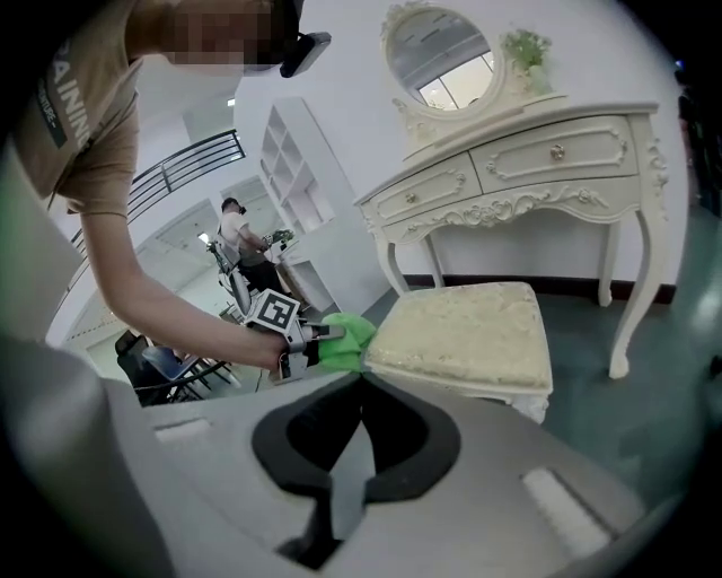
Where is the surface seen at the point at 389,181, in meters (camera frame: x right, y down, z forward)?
(0.095, -0.353, 0.509)

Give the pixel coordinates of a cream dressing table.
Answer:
(529, 168)

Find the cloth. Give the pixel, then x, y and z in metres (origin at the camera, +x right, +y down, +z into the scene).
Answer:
(340, 352), at (-0.047, 0.146, 0.358)

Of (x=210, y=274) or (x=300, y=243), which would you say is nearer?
(x=300, y=243)

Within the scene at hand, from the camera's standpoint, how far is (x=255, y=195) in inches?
132.10

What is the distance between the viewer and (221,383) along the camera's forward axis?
1.397 m

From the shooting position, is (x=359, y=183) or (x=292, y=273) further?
(x=292, y=273)

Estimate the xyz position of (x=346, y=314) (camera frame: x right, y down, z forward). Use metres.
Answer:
(-0.035, 0.068, 0.406)

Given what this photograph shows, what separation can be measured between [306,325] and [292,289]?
2.096m

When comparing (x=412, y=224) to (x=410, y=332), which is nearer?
(x=410, y=332)

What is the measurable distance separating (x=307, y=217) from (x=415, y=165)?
1.662 meters

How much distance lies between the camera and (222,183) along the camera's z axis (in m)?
2.291

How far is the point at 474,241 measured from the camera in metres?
0.838

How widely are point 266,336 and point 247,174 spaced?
372.7cm

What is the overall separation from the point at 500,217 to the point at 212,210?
13.798ft

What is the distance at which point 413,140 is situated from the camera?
27.09 inches

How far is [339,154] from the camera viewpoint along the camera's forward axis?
1147 mm

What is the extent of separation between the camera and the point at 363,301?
1432mm

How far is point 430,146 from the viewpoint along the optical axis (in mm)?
576
